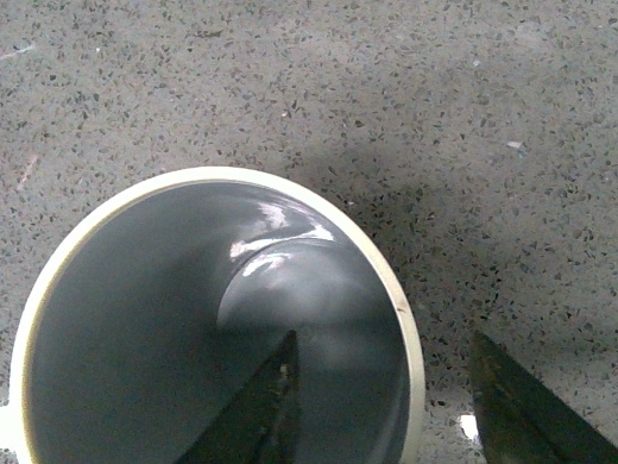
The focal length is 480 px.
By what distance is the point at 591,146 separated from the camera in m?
0.166

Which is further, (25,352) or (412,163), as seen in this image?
(412,163)

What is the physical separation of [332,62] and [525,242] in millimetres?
102

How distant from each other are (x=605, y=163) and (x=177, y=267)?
151mm

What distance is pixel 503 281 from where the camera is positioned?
0.548ft

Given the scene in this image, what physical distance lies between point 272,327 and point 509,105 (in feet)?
0.400

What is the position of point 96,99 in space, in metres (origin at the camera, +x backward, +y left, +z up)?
(-0.209, 0.091, 0.057)

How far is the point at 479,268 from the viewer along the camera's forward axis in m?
0.169

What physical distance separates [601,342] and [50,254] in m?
0.217

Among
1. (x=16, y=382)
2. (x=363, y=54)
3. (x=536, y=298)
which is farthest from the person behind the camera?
(x=363, y=54)

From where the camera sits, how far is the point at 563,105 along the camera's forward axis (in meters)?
0.170

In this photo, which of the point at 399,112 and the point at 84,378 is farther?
the point at 399,112

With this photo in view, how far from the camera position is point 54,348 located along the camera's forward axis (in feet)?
0.326

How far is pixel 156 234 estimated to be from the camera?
0.110 m

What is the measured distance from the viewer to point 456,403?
165 mm

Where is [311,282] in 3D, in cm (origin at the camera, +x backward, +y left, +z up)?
(-17.4, -0.1, -1.9)

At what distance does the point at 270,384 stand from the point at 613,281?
0.139 meters

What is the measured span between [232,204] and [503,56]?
12.9 cm

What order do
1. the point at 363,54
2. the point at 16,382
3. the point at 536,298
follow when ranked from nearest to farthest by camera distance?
the point at 16,382 < the point at 536,298 < the point at 363,54

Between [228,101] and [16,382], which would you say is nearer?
[16,382]

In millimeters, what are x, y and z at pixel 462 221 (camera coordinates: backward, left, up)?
(-172, -57, 4)

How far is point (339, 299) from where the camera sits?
171 mm

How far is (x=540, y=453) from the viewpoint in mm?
69
